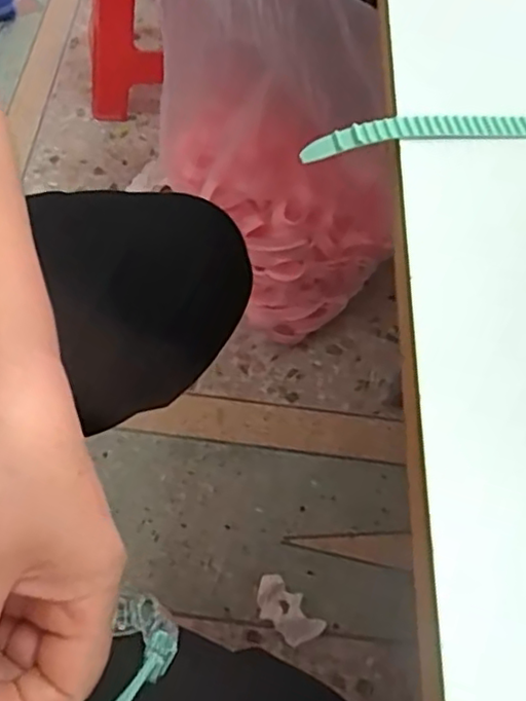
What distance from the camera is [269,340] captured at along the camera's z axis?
1117 millimetres

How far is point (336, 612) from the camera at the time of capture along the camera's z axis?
3.024ft

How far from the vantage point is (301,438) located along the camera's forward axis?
3.462ft

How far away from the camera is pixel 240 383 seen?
1081 mm

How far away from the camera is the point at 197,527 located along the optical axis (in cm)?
95.5

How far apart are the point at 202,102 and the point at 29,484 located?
2.908ft

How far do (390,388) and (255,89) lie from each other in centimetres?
53.1

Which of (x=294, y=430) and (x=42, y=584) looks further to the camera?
(x=294, y=430)

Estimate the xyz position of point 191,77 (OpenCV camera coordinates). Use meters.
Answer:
(-0.110, -0.413, 0.960)

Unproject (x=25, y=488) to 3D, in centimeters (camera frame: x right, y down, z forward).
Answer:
(-7.9, 4.5, 20.9)

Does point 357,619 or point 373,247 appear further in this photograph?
point 373,247

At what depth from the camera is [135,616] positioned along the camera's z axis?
372mm

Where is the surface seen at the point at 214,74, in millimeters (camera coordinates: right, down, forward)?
(-75, -408, 940)

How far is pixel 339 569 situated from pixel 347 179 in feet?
1.944

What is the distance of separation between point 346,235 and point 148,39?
85.0 cm

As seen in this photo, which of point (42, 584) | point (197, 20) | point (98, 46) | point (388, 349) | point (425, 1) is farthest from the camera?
point (98, 46)

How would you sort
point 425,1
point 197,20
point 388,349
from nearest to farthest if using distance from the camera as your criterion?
point 197,20 < point 425,1 < point 388,349

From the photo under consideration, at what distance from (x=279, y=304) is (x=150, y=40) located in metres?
0.869

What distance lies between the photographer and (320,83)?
92.1 cm

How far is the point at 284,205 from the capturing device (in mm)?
1032

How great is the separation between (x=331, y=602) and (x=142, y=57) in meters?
1.048

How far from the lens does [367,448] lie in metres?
1.061

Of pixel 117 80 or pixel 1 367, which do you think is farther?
pixel 117 80
